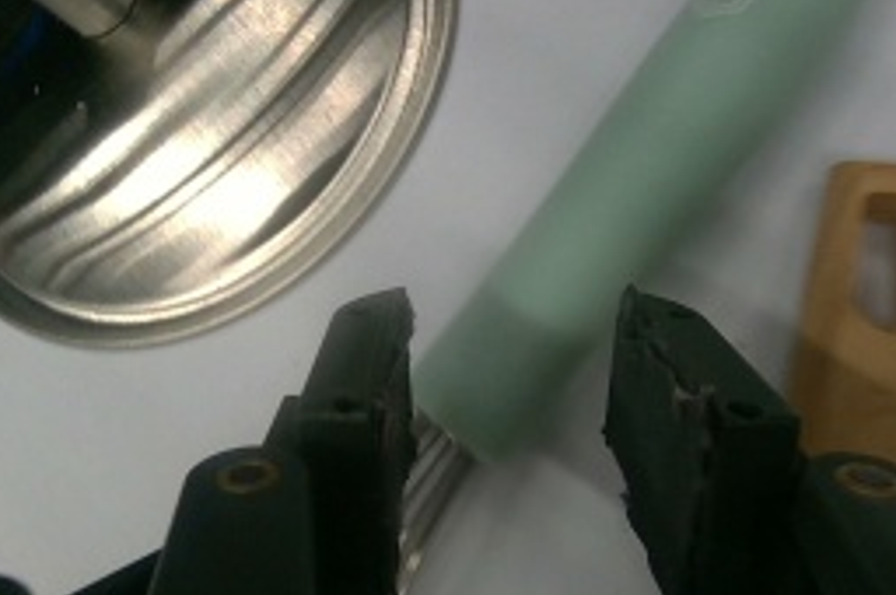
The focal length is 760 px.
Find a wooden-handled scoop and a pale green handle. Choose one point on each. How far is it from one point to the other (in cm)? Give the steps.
Wooden-handled scoop: pixel (866, 383), depth ~ 10.7 cm
Pale green handle: pixel (722, 75), depth ~ 12.4 cm
Offset across the image ~ 5.1 cm
Depth offset = 12.4 - 10.7 = 1.7 cm
Total distance = sqrt(offset across the image**2 + depth offset**2) = sqrt(5.1**2 + 1.7**2) = 5.4 cm
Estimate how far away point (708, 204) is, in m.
0.13
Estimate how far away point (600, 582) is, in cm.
12.7
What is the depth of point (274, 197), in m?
0.16
